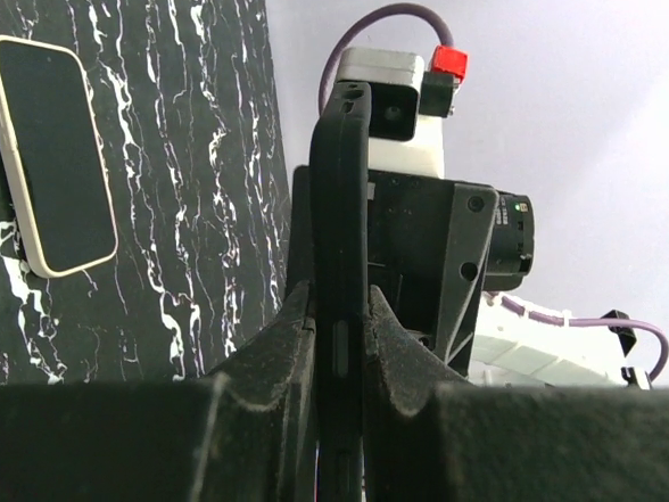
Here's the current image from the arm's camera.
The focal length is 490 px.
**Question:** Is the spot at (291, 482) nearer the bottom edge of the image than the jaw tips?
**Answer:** Yes.

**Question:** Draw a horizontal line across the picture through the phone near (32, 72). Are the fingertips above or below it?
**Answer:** In the picture, the fingertips are below the phone near (32, 72).

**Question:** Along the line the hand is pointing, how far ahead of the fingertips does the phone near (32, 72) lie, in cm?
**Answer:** 19 cm or so.

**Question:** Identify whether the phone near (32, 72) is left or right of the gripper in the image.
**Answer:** For the phone near (32, 72), it's left.

